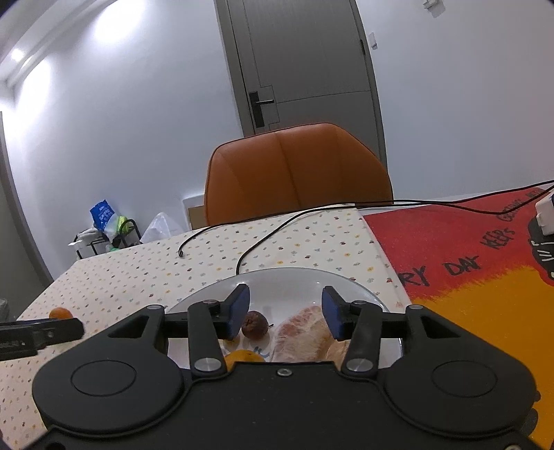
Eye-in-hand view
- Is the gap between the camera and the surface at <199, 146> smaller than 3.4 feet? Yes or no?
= No
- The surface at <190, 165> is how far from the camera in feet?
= 5.3
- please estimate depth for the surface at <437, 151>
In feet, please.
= 3.1
